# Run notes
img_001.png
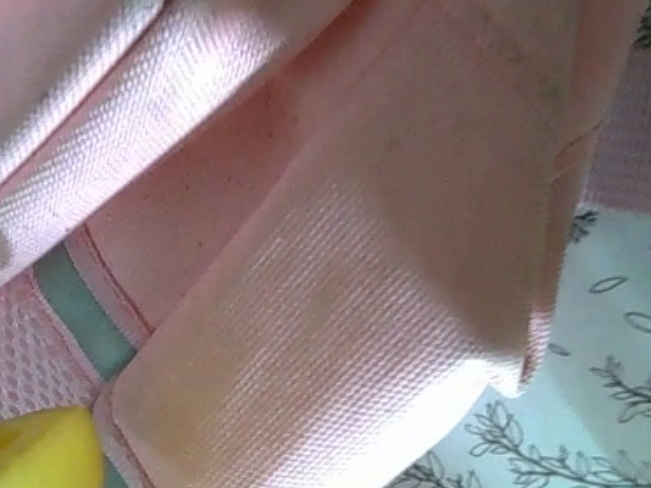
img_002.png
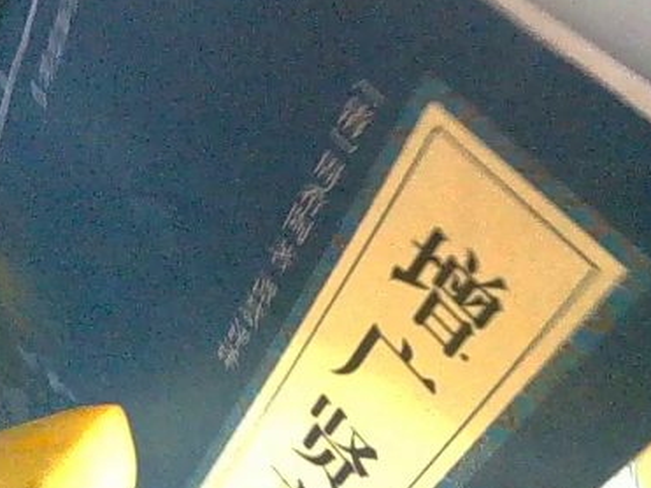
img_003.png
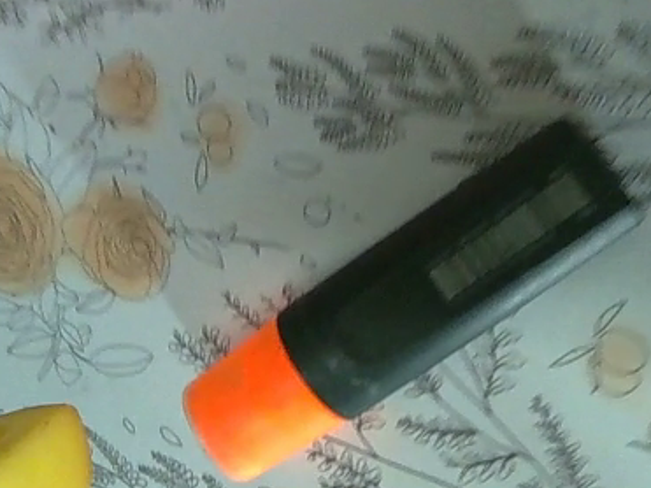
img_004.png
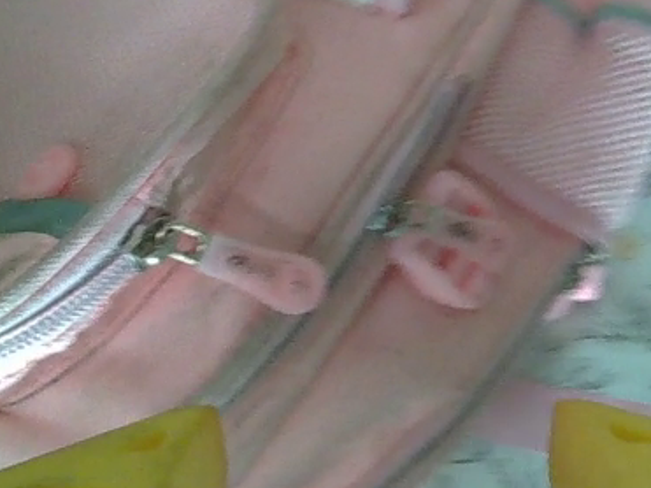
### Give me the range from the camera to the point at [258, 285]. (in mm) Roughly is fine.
160 mm

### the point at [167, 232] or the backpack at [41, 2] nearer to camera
The point at [167, 232]

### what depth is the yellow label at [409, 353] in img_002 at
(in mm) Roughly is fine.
97 mm

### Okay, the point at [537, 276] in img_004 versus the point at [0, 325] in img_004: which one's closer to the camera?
The point at [0, 325] in img_004

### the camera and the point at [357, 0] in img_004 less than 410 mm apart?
Yes

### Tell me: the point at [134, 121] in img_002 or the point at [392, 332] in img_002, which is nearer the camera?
The point at [392, 332] in img_002

